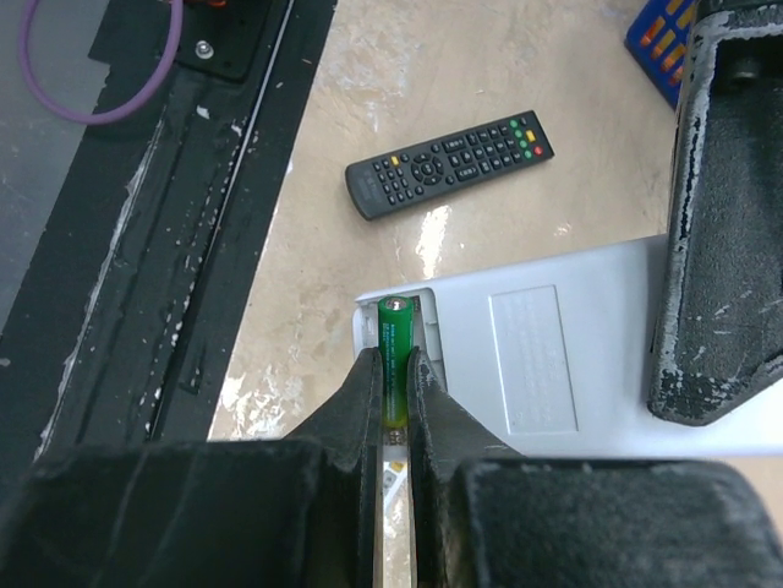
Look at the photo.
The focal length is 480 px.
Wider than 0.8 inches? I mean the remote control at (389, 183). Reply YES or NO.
YES

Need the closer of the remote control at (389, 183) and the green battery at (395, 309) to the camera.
The nearer to the camera, of the remote control at (389, 183) and the green battery at (395, 309), is the green battery.

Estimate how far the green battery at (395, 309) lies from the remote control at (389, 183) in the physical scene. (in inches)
The distance separating the remote control at (389, 183) and the green battery at (395, 309) is roughly 10.3 inches.

